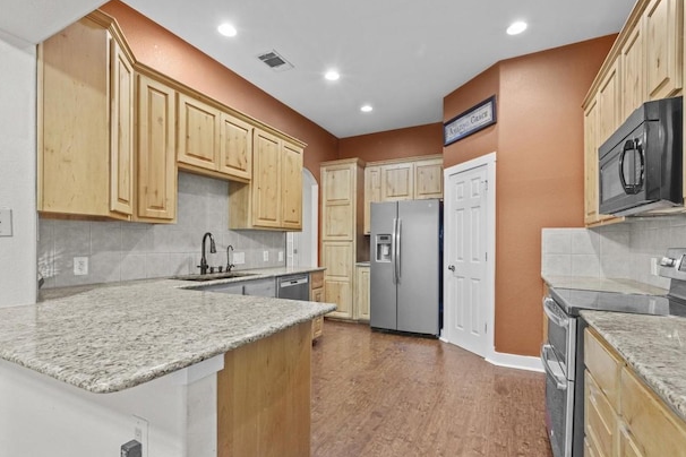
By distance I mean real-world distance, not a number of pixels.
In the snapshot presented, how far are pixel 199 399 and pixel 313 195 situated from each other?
4556 millimetres

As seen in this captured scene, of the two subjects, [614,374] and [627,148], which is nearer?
[614,374]

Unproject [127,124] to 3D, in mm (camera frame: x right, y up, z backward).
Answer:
(-1317, 631, -2079)

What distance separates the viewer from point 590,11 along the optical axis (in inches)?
106

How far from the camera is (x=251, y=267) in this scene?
149 inches

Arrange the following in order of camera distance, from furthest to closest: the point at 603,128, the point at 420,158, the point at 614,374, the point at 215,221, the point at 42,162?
the point at 420,158
the point at 215,221
the point at 603,128
the point at 42,162
the point at 614,374

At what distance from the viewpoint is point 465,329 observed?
12.6ft

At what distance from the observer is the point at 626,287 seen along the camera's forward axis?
2.26 metres

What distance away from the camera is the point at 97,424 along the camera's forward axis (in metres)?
1.00

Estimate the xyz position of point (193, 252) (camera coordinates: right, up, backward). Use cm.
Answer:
(-136, -22, -310)

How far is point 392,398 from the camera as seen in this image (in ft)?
8.48

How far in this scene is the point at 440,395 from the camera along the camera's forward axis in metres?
2.66

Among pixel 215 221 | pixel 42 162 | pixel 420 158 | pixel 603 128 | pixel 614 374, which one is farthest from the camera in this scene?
pixel 420 158

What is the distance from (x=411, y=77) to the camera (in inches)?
147

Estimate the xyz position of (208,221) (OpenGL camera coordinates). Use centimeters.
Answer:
(-129, 7, -328)

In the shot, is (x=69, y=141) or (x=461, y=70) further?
(x=461, y=70)

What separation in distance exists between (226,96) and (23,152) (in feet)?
7.56

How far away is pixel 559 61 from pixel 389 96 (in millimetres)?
1754

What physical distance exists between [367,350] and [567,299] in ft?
7.99

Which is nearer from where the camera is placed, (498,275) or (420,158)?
(498,275)

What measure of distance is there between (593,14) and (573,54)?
0.44m

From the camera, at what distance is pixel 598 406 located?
124 cm

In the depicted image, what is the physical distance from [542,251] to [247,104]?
10.9 ft
